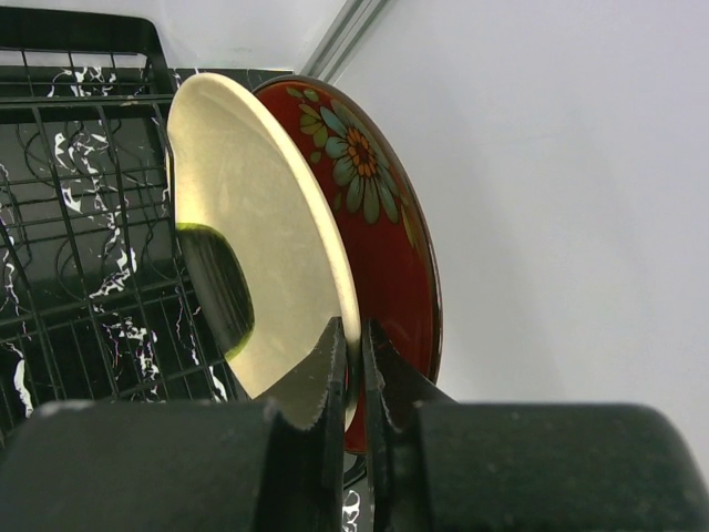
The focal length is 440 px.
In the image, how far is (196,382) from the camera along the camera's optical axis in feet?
1.354

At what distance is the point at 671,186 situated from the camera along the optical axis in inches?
11.36

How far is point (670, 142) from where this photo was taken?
0.283 m

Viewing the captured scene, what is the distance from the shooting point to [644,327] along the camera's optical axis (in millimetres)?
324

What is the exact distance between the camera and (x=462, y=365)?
0.486m

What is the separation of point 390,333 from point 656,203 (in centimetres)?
25.7

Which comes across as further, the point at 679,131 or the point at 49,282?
the point at 49,282

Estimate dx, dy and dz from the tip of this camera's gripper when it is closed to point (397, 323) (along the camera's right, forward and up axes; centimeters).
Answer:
(1.4, -0.6, 0.2)

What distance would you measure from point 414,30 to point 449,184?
0.155m

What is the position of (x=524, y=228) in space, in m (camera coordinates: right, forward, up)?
(0.147, 0.385, 0.037)

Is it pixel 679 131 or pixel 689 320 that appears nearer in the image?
pixel 679 131

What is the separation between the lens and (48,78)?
408 mm

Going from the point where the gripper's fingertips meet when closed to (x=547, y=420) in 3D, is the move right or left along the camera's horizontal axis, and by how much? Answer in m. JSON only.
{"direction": "right", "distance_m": 0.016}

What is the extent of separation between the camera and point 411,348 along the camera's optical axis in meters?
0.138

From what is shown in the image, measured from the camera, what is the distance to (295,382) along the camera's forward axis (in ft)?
0.290

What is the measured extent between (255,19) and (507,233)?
337 millimetres

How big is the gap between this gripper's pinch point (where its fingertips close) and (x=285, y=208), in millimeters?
59

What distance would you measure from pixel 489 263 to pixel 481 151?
107mm

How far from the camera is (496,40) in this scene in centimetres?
36.1

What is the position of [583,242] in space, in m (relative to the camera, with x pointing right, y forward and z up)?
(0.180, 0.346, 0.023)

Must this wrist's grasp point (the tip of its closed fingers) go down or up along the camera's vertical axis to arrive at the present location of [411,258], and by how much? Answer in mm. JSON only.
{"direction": "up", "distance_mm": 23}

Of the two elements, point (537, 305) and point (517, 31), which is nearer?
point (517, 31)

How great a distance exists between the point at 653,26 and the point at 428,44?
7.79 inches

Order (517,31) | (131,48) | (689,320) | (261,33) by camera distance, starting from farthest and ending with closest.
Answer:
(261,33), (131,48), (517,31), (689,320)

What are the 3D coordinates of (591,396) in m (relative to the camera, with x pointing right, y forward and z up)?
(0.201, 0.372, -0.108)

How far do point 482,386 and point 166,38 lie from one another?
1.586 ft

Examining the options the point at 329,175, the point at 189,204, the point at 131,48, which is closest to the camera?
the point at 329,175
